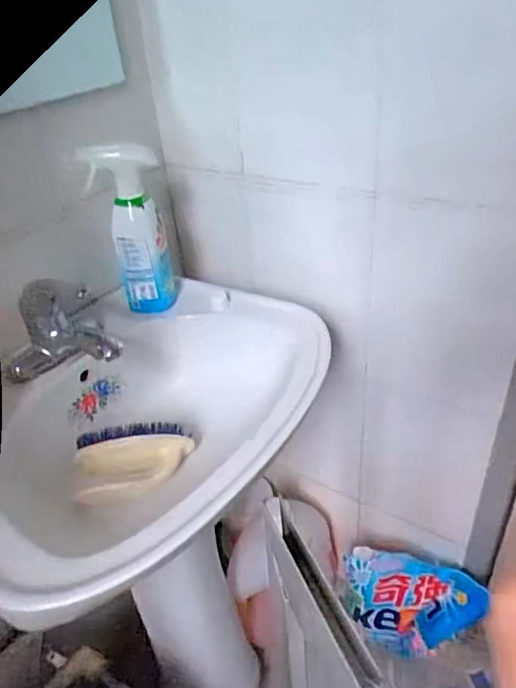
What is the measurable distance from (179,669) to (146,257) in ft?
2.615

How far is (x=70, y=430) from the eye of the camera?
67.6 centimetres

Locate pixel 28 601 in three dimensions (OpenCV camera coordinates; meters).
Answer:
(-0.179, 0.202, 0.408)

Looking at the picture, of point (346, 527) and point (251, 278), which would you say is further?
point (346, 527)

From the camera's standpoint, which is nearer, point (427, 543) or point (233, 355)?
point (233, 355)

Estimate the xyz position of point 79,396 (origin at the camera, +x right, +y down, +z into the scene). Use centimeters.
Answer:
(-23.3, 6.9, 68.2)

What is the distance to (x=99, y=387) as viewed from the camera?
703 mm

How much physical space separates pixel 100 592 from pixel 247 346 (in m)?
0.384

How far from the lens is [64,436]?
67.1cm

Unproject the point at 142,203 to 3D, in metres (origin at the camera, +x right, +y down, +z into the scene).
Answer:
(-0.150, -0.183, 0.680)

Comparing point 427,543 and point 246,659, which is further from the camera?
point 246,659

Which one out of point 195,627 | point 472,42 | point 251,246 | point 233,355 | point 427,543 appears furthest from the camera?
point 195,627

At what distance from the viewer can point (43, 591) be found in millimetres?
415

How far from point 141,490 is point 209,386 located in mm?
176

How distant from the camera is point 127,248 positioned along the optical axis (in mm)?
704

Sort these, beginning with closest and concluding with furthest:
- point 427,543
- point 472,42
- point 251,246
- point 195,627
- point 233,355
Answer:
point 472,42 < point 233,355 < point 251,246 < point 427,543 < point 195,627

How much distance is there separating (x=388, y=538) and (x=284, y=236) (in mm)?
586

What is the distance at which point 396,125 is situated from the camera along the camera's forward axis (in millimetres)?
630

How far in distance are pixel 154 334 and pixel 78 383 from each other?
4.85 inches

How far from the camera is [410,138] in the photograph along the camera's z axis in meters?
0.652

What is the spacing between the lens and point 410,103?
61.0cm

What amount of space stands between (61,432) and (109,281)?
0.232 m

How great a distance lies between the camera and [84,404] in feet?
2.257
